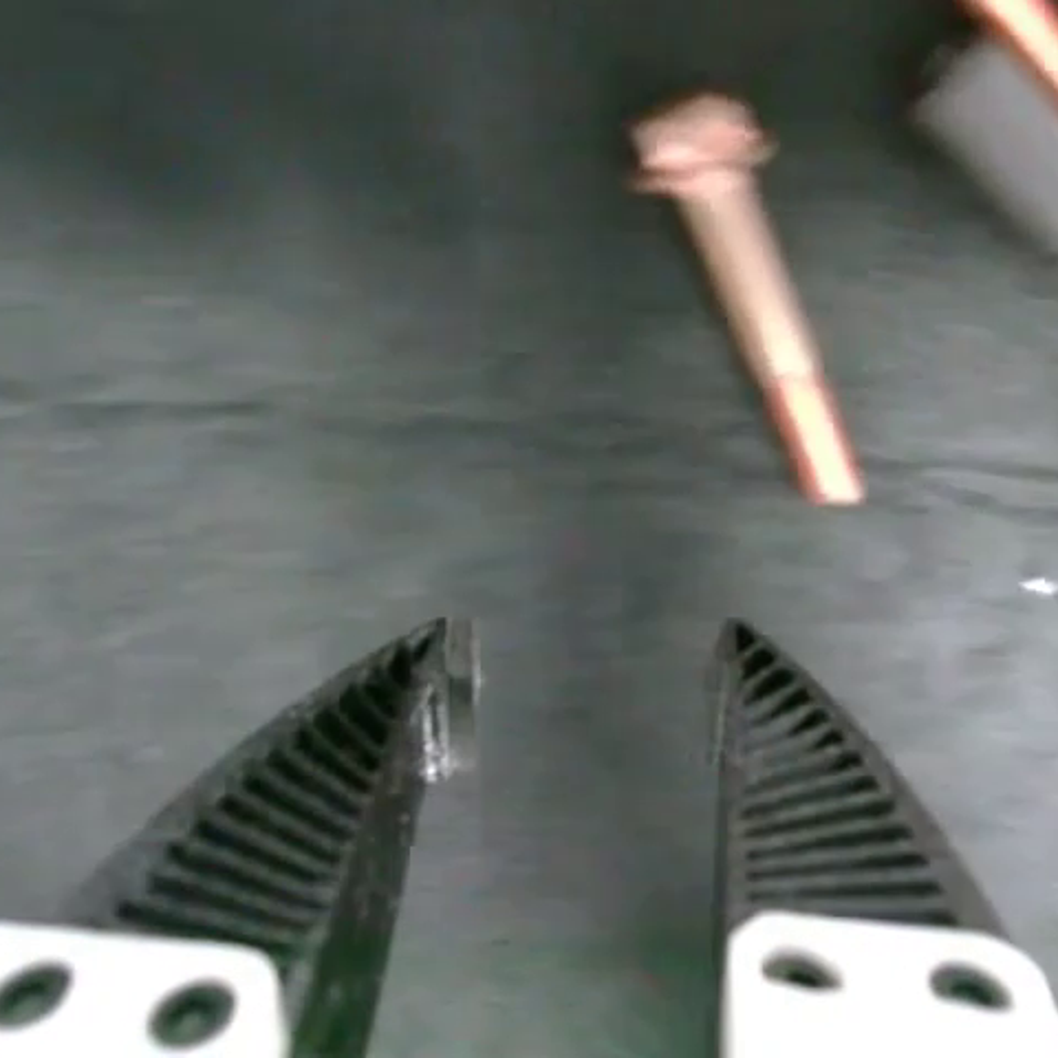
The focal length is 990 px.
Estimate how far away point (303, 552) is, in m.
0.194
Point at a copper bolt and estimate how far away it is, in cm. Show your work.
Location: (750, 309)
Edges: (672, 106), (846, 431)
Size in the image = √((846 - 672)² + (431 - 106)²) = 369 px
Actual size ≈ 6.6 cm
Depth = focal length · actual size / size in the image = 990 · 6.6 / 369 = 17.7 cm
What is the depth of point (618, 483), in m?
0.190
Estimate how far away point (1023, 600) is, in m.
0.200
